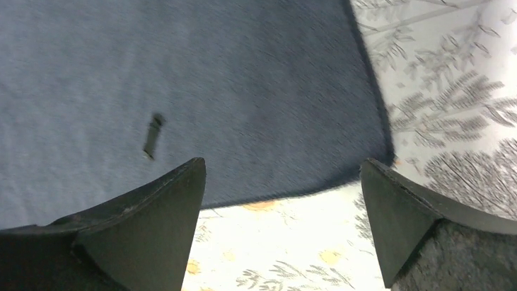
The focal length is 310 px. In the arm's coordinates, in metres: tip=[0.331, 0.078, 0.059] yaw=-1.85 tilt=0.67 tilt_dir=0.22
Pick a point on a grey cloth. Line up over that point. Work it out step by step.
Grey cloth: pixel (209, 40)
Going straight down, the gripper lands at: (314, 128)
Error right in the image ≈ -0.076 m
Error up in the image ≈ 0.055 m
Image right, in the arm's axes = (cos(yaw), sin(yaw)) = (cos(-1.85), sin(-1.85)) = (-0.276, -0.961)
Image up, in the arm's axes = (-sin(yaw), cos(yaw)) = (0.961, -0.276)
Move = error right × image right + error up × image up = -0.076 × (-0.276, -0.961) + 0.055 × (0.961, -0.276) = (0.074, 0.058) m
Target = tip + move = (0.331, 0.078) + (0.074, 0.058) = (0.405, 0.136) m
Length of the move = √(0.074² + 0.058²) = 0.094 m
Lined up already (within 0.02 m)? 0.094 ≥ 0.02, so no
